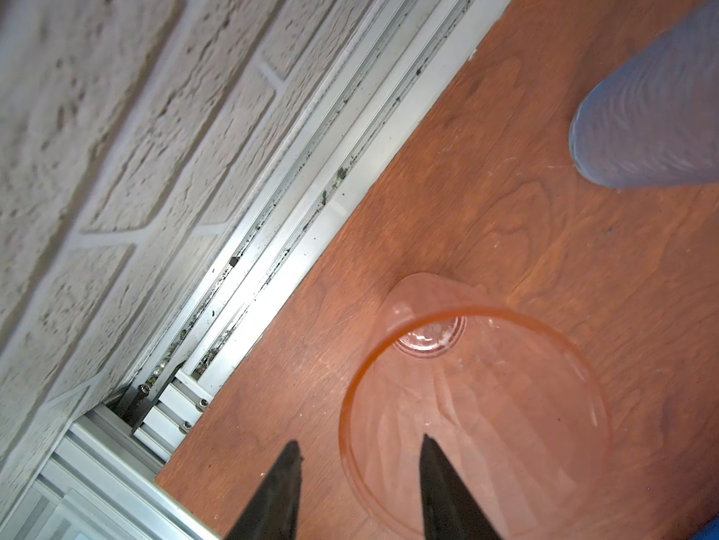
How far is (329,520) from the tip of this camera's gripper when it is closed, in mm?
234

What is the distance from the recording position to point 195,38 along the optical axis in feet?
0.412

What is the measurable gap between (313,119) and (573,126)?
19.0cm

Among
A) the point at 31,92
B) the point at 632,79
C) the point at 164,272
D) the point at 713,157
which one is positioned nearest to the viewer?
the point at 31,92

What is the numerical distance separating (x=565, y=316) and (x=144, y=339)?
14.21 inches

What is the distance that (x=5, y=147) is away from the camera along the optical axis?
0.094m

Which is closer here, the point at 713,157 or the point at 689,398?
the point at 713,157

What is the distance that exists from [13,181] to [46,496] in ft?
1.170

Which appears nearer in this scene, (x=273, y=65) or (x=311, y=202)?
(x=273, y=65)

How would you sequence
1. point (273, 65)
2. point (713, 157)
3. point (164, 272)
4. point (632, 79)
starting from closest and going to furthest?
1. point (713, 157)
2. point (632, 79)
3. point (273, 65)
4. point (164, 272)

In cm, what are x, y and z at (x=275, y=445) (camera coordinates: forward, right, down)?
(25.9, -7.3, 14.3)

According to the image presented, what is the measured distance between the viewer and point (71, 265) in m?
0.147

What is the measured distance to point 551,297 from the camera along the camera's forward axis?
0.220 m

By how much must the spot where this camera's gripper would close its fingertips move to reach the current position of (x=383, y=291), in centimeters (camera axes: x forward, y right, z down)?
(14.0, 1.8, -3.8)

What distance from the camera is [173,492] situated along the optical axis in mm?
277

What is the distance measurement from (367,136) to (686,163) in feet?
0.584

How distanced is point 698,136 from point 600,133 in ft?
0.190

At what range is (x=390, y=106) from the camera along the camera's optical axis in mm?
229

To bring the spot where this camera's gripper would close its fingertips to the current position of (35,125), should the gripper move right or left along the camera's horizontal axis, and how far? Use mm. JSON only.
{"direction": "left", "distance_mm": 101}

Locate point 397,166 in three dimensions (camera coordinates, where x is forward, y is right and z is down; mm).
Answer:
(219, 27, -68)

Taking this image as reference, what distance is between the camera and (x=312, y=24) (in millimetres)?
189

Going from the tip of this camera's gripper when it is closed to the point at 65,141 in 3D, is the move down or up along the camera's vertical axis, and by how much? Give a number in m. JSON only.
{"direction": "up", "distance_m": 0.096}

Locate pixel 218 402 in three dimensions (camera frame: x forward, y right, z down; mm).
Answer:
(259, -121, 107)

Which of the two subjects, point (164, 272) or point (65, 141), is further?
point (164, 272)

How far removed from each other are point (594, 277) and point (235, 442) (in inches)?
12.33

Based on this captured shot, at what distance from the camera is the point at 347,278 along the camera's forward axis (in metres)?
0.233

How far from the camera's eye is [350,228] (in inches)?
8.95
